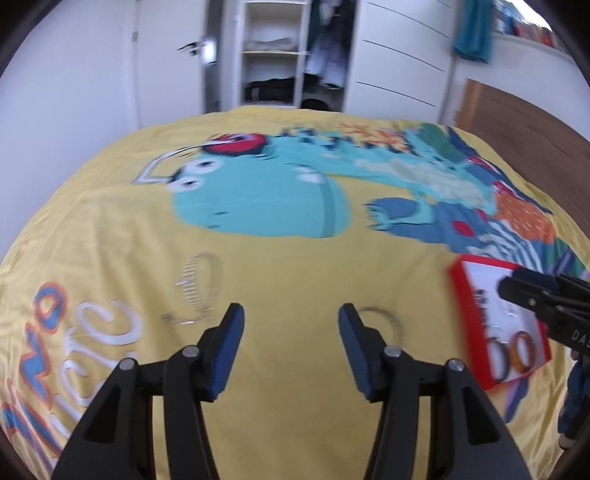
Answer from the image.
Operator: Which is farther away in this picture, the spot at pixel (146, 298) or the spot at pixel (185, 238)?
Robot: spot at pixel (185, 238)
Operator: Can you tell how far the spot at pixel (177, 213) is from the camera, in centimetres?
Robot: 33.9
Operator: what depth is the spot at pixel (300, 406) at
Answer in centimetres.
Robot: 17.4
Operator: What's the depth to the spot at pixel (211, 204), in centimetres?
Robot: 36.2
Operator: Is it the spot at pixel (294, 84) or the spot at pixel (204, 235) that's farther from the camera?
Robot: spot at pixel (294, 84)
